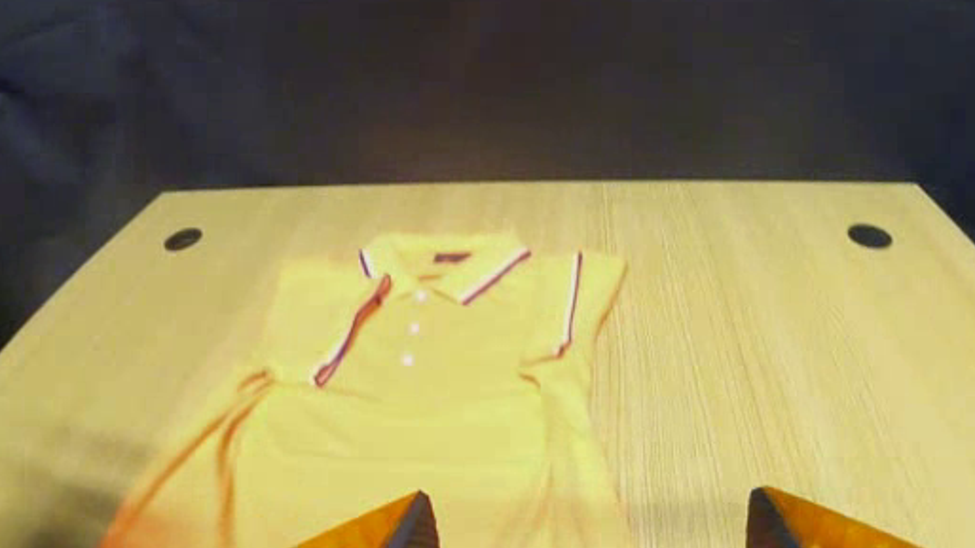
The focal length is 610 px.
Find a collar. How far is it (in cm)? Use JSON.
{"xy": [397, 251], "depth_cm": 60.5}
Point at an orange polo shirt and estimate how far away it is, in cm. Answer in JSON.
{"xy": [406, 393], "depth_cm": 42.6}
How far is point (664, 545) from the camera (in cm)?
30.9
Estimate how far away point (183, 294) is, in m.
0.55
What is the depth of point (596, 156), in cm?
72.5
